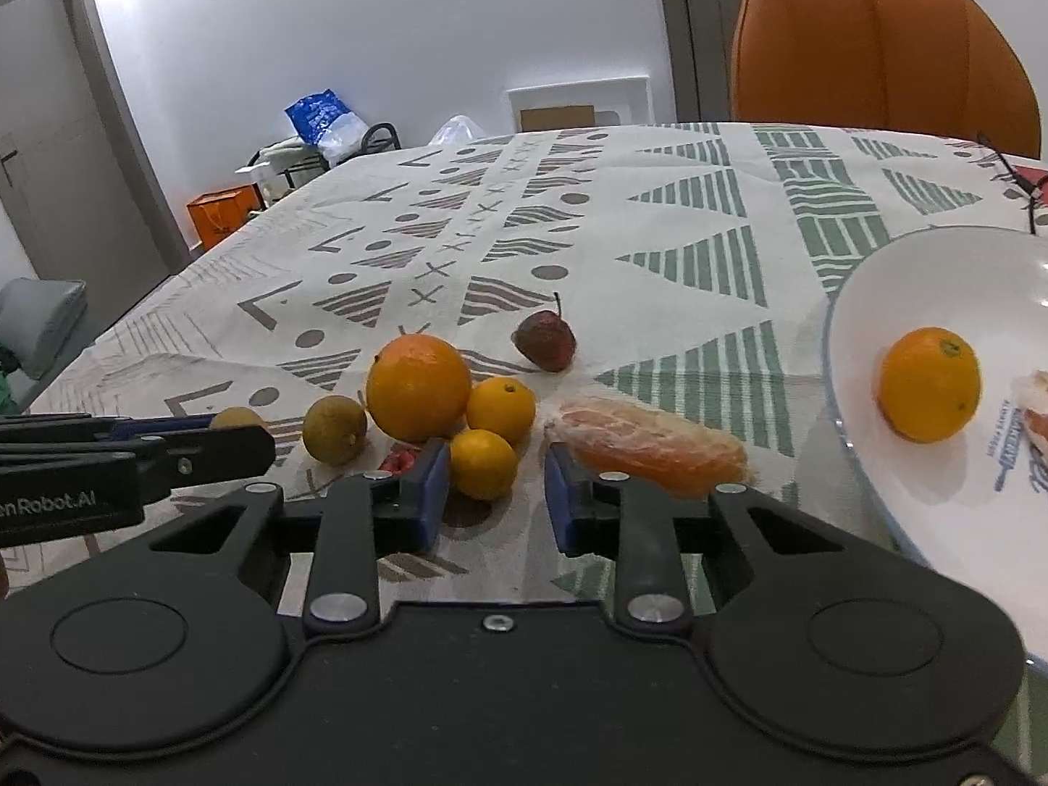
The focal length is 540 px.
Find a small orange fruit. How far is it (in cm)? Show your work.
Pixel: (481, 464)
Endpoints: (484, 430), (484, 501)
Span in the image = 501 - 430 = 71 px
True span ≈ 2.3 cm
Distance from the camera = focal length × true span / span in the image = 540 × 2.3 / 71 = 17.5 cm
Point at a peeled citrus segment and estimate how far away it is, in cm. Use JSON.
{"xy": [650, 446], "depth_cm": 15.4}
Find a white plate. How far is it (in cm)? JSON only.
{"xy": [918, 279], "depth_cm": 16.8}
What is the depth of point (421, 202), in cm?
41.0
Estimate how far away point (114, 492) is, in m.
0.107
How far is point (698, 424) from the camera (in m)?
0.169
